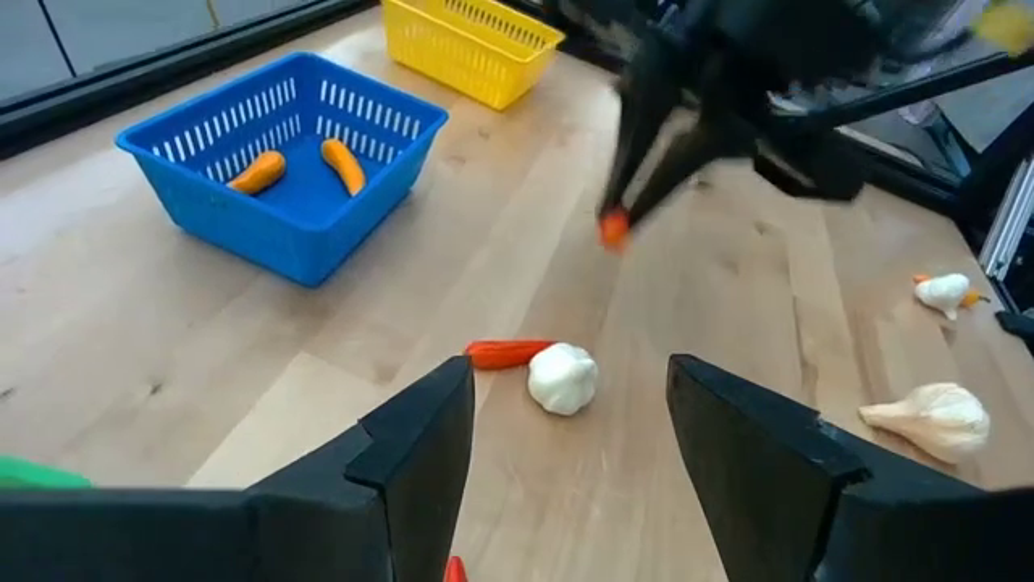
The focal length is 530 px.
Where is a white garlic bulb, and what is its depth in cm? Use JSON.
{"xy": [942, 290], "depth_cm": 45.5}
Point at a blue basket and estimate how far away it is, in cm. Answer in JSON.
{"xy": [302, 102], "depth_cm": 36.0}
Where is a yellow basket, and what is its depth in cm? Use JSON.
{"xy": [472, 42], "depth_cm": 45.0}
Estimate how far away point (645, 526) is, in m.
0.247
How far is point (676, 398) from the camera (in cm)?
10.1
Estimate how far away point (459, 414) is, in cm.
9.1
